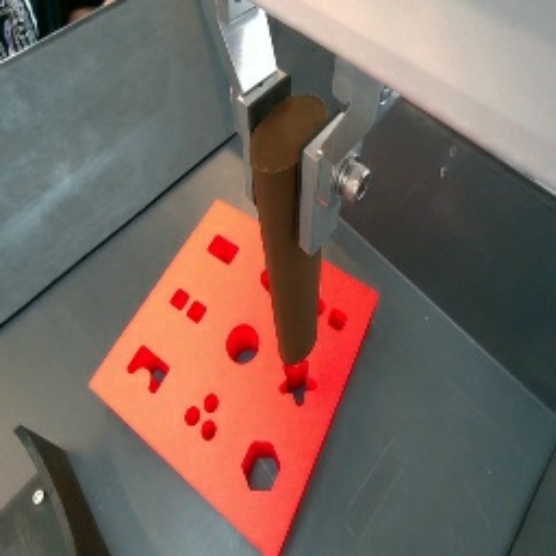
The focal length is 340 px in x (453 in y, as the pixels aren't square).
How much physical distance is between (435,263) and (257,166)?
35.5 cm

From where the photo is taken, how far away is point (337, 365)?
35.0 cm

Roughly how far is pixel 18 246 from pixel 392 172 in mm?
487

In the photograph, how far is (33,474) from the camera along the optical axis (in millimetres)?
362

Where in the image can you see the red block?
[220, 381]

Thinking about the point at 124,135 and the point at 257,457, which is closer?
the point at 257,457

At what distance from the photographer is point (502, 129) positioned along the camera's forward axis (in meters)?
0.063

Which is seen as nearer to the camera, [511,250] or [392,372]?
[511,250]

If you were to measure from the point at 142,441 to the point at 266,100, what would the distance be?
1.114 ft

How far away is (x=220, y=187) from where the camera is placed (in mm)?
532

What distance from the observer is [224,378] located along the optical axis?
13.71 inches

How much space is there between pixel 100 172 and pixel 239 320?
282 mm

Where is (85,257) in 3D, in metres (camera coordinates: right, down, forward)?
(-0.267, -0.022, 0.483)

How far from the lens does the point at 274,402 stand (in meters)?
0.336

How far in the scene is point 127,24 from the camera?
1.635 feet

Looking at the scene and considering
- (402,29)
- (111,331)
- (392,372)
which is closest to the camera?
(402,29)

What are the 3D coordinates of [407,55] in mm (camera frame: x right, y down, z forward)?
(28, -35, 70)

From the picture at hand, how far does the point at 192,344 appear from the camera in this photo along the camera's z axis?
36.6 cm
